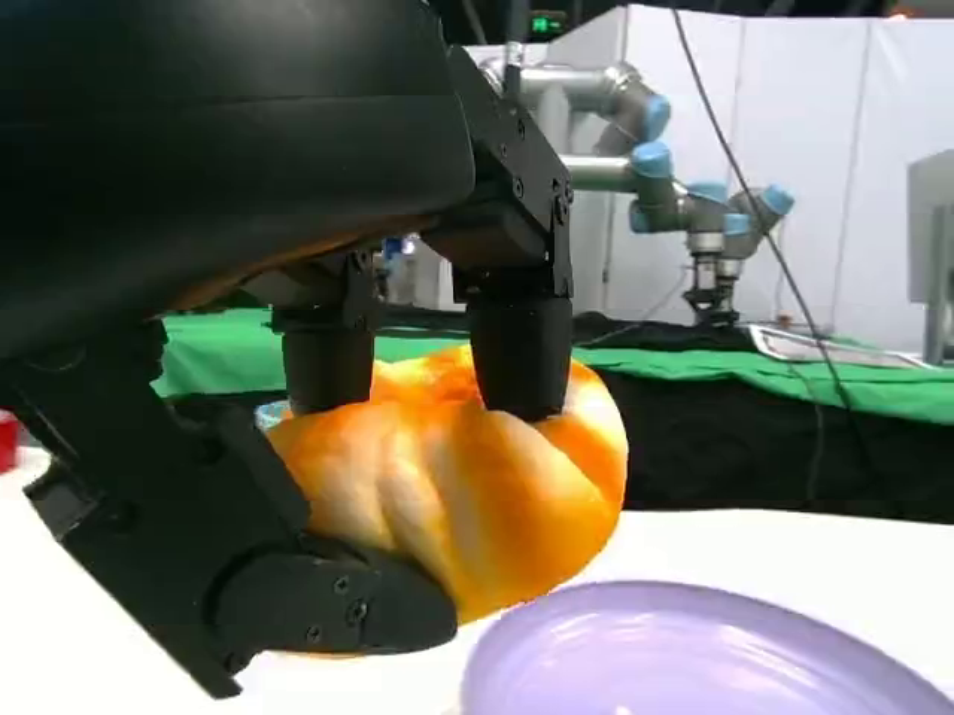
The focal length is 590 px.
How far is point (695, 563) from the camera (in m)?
0.415
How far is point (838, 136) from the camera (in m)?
1.913
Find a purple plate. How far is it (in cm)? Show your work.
Location: (702, 662)
Edge pixels: (474, 647), (874, 647)
Size in pixels = 874 - 474 = 400 px
Real size ≈ 18.2 cm
Distance from the camera = focal length * real size / size in pixels = 590 * 18.2 / 400 = 26.8 cm
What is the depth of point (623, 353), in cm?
92.1
